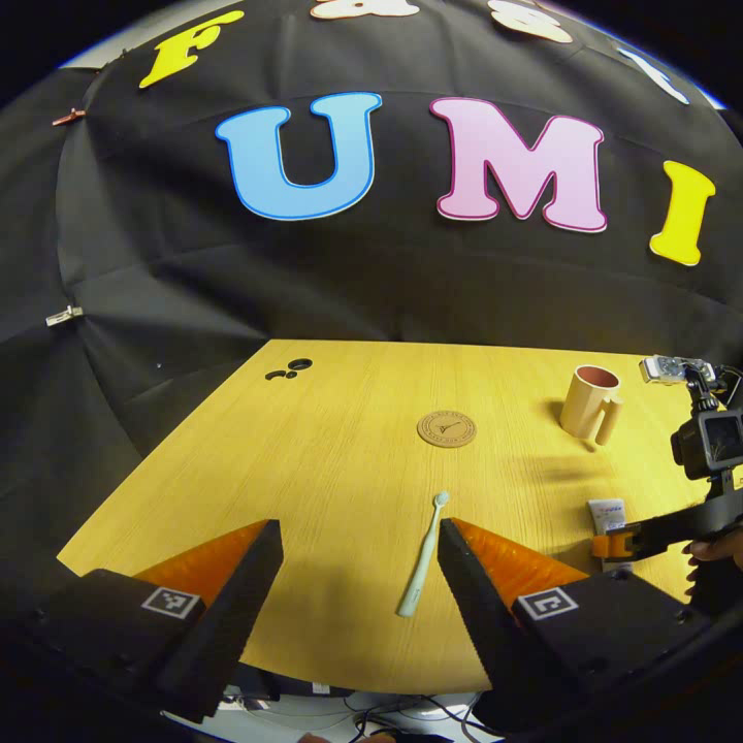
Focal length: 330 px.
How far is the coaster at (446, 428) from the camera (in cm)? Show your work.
True size ≈ 9.2 cm
Edges: (416, 429), (476, 429)
Size in pixels = 476 - 416 = 60 px
Depth = focal length * true size / size in pixels = 330 * 9.2 / 60 = 50.6 cm
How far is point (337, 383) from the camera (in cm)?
62.0
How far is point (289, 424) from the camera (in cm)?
50.8
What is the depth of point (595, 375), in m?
0.425
